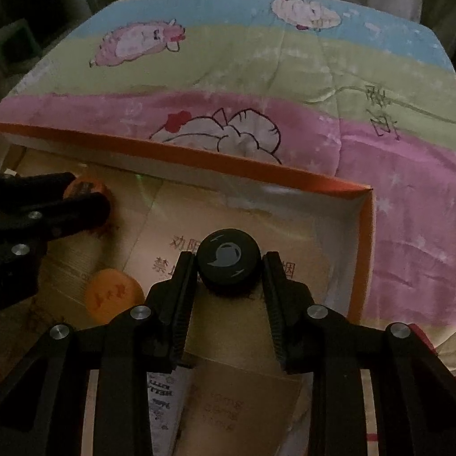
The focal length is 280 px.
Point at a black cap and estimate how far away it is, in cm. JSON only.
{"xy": [227, 256], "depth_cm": 11.9}
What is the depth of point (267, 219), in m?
0.140
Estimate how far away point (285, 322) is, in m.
0.076
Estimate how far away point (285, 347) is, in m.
0.069
